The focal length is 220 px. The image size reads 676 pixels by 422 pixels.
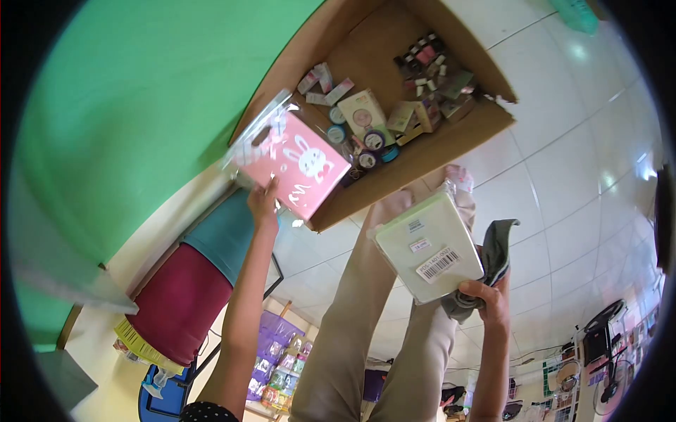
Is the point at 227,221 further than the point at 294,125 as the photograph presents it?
Yes

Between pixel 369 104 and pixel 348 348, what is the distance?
0.516 meters

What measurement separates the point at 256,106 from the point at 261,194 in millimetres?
211

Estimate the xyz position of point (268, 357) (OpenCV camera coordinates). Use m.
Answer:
(-0.485, 0.956, 1.206)

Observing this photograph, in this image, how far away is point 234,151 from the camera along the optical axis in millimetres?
355

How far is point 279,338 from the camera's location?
4.220 ft

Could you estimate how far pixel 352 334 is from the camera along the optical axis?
1.155 ft

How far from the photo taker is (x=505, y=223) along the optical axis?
19.5 cm

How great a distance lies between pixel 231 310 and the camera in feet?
0.898

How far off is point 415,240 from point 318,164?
0.884 ft

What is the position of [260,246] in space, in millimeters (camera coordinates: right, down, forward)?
(-133, 47, 347)

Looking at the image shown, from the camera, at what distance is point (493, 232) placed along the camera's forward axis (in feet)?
0.723

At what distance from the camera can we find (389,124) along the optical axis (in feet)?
1.557

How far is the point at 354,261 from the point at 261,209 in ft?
0.711

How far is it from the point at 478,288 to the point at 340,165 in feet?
1.107

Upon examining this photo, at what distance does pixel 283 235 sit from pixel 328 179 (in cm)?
77.3

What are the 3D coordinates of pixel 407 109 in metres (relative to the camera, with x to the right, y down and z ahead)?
(0.153, -0.247, 0.428)

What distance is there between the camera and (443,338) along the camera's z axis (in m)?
0.303

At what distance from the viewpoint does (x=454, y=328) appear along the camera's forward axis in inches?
12.75
